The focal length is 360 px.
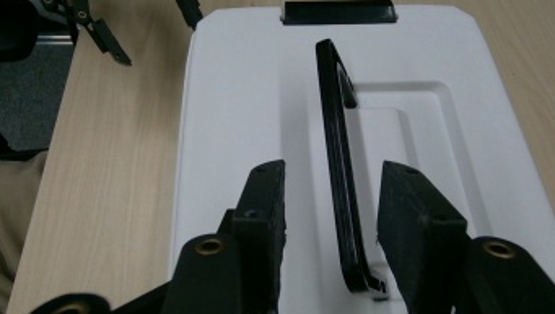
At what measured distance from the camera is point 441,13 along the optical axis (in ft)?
0.71

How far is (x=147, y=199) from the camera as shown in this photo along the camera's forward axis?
1.037ft

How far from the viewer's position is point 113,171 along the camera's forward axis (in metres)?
0.33

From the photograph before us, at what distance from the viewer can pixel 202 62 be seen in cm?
19.9

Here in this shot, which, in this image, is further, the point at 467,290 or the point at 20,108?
the point at 20,108

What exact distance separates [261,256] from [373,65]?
154 millimetres

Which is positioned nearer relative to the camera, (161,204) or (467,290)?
(467,290)

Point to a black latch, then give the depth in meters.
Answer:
[339, 12], 0.215 meters

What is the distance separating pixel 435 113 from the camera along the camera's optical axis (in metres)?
0.19

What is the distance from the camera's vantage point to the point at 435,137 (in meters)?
0.18

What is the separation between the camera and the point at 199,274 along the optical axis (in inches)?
2.45

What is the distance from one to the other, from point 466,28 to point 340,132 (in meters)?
0.13

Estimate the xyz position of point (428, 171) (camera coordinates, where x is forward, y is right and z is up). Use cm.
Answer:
(17.3, 7.6, -0.7)

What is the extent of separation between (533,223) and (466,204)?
0.098 feet

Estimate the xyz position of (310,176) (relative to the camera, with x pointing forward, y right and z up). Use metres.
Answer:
(0.167, 0.016, -0.009)

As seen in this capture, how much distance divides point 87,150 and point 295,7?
240 millimetres

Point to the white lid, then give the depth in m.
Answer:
(254,114), 0.183 m

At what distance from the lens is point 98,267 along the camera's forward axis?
0.957 feet

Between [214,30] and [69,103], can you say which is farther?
[69,103]
